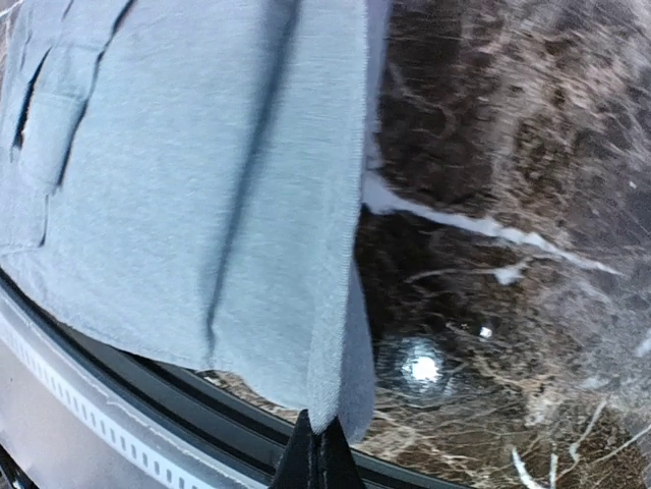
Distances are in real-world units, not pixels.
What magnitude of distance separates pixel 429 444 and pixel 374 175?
0.117 m

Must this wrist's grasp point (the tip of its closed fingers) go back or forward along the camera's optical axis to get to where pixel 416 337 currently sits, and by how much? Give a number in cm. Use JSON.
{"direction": "forward", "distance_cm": 3.1}

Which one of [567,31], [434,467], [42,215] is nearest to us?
[567,31]

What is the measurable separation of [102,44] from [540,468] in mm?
294

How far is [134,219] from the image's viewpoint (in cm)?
13.9

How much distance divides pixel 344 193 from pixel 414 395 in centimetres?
8.5

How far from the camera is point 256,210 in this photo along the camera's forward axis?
12.8cm

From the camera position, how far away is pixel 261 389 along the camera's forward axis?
0.146 m

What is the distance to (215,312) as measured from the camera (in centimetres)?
14.1

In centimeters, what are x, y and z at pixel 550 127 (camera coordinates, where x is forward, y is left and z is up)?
(9.6, -8.0, 4.0)

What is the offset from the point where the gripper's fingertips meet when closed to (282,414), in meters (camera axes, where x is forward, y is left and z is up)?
(0.057, 0.016, -0.028)

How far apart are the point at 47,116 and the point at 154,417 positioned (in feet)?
0.606

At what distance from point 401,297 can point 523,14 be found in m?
0.114

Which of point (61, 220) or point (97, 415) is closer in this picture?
point (61, 220)

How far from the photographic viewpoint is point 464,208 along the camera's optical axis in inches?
4.37

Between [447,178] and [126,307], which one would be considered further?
[126,307]

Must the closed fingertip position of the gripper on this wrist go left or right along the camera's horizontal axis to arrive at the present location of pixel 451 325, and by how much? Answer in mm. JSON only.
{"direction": "right", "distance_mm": 49}

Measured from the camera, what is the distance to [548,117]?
0.095m

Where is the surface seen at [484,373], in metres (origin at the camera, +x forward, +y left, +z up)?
(0.119, -0.066, -0.050)

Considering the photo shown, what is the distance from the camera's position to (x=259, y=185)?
0.414ft

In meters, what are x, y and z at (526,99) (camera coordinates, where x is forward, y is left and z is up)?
(0.097, -0.071, 0.049)

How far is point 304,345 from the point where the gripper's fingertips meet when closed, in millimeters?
43

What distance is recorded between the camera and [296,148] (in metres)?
0.121

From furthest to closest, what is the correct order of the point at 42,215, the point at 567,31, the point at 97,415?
1. the point at 97,415
2. the point at 42,215
3. the point at 567,31

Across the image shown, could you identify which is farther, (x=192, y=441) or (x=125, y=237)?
(x=192, y=441)

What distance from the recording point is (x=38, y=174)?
0.149 metres

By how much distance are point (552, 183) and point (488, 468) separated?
0.127m
